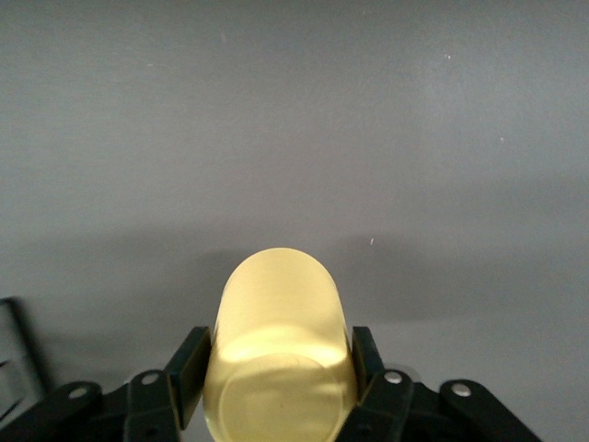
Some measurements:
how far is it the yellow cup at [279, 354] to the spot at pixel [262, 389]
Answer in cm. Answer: 1.4 cm
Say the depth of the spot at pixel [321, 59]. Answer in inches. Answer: 11.1 in
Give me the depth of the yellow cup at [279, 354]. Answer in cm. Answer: 12.1 cm
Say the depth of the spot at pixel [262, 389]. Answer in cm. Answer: 12.3 cm
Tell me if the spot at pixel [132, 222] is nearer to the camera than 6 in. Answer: No
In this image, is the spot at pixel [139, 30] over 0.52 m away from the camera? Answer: No
